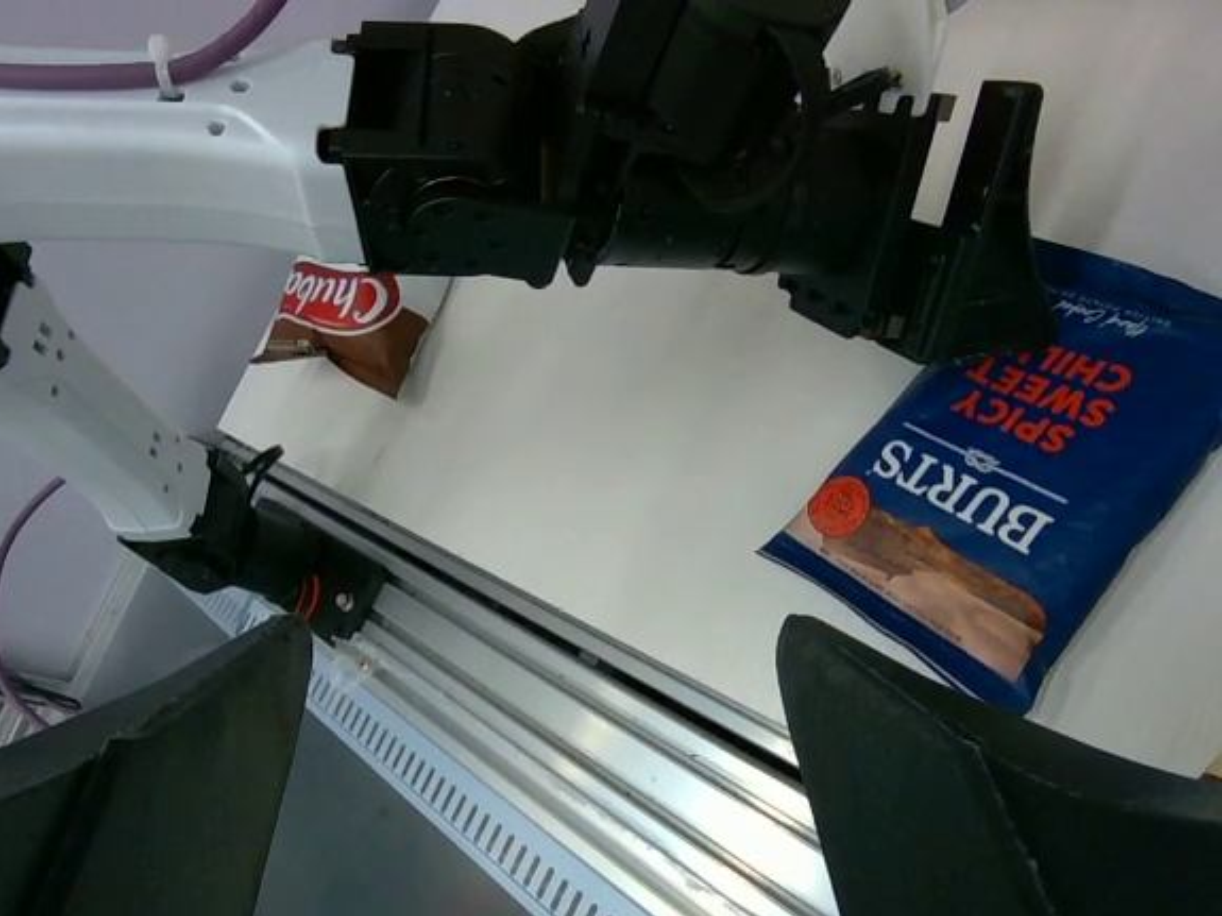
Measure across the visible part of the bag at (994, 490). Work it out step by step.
True size ≈ 18.8 cm
Opposite edges: (892, 634), (1149, 274)
Apparent size = √((1149 - 892)² + (634 - 274)²) = 442 px
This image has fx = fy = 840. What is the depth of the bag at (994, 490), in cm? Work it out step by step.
Depth = focal length × true size / apparent size = 840 × 18.8 / 442 = 35.7 cm
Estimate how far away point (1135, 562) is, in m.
0.332
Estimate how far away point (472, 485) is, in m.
0.589
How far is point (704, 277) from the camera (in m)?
0.523
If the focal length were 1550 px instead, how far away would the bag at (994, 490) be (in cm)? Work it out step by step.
Depth = focal length × true size / apparent size = 1550 × 18.8 / 442 = 65.9 cm
